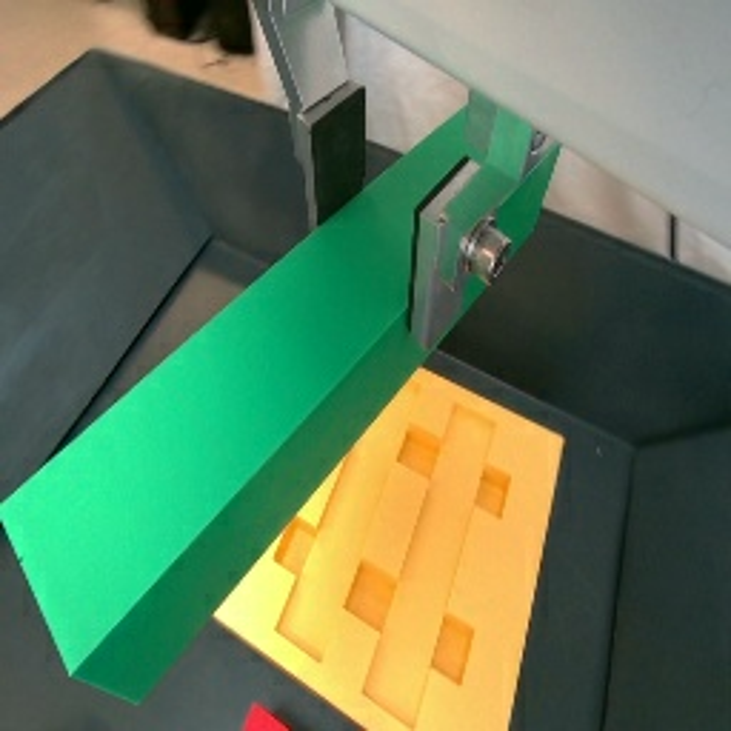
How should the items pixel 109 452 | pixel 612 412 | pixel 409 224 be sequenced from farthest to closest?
pixel 612 412 → pixel 409 224 → pixel 109 452

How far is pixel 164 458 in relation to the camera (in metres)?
0.11

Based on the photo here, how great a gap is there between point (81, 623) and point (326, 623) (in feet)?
0.90

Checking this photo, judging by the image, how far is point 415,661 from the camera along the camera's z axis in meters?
0.33

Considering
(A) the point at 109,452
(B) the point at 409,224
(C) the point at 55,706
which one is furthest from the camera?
(C) the point at 55,706

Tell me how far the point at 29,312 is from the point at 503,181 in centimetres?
50.0

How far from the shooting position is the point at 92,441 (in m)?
0.11

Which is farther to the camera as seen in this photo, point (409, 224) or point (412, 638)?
point (412, 638)

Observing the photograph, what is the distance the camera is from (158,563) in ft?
0.33

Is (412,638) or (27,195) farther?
(27,195)

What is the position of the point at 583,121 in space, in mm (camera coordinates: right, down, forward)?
(33, -27, 64)

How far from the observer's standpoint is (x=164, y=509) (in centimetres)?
10.6

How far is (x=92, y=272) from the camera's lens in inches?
19.41

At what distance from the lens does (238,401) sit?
121 millimetres

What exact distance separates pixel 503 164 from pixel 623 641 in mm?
366

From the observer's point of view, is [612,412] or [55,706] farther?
[612,412]

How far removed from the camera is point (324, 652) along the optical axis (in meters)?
0.33

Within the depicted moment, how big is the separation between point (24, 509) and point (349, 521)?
11.51 inches

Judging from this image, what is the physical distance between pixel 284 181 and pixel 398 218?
0.36 meters

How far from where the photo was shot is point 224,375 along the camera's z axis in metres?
0.12

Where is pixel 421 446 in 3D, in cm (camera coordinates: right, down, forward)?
(6.0, 5.8, 42.2)

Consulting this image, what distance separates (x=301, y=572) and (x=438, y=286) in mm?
283

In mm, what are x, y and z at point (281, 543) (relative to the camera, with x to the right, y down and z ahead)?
(-63, 112, 371)
